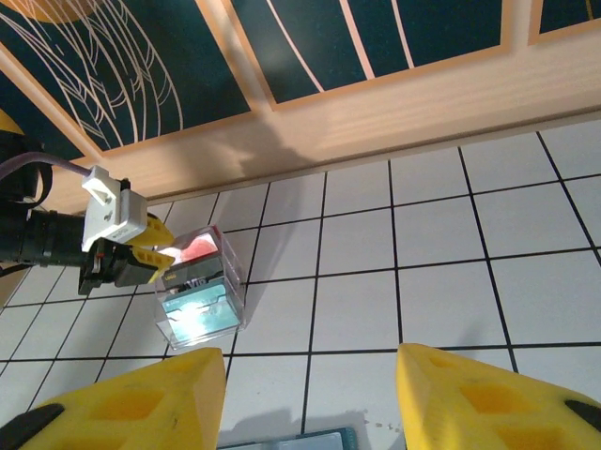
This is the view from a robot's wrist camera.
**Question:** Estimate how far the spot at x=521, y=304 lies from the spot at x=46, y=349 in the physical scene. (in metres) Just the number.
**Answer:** 0.648

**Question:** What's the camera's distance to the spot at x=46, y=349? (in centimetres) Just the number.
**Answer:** 56.1

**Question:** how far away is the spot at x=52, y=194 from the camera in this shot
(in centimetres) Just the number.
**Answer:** 78.3

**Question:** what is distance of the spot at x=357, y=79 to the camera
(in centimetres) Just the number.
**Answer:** 51.7

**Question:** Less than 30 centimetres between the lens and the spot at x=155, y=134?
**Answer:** no

